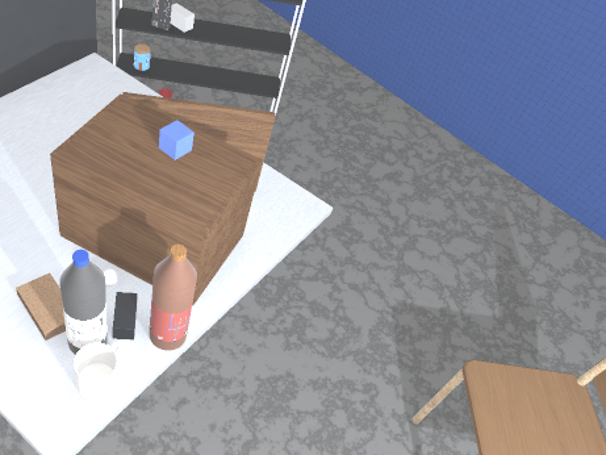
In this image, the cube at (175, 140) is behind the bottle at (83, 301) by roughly 0.21 metres.
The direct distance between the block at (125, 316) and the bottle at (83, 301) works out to 0.21 metres.
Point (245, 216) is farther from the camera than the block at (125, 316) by 0.22 metres.
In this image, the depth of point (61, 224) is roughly 1.37 metres.
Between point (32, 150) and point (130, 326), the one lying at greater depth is point (32, 150).
